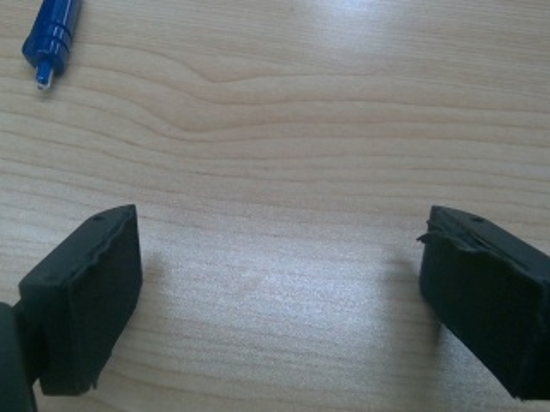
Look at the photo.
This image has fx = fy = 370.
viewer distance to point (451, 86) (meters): 0.144
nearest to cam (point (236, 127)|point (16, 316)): point (16, 316)
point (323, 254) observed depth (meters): 0.109
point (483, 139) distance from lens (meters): 0.133
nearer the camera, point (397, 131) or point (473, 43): point (397, 131)
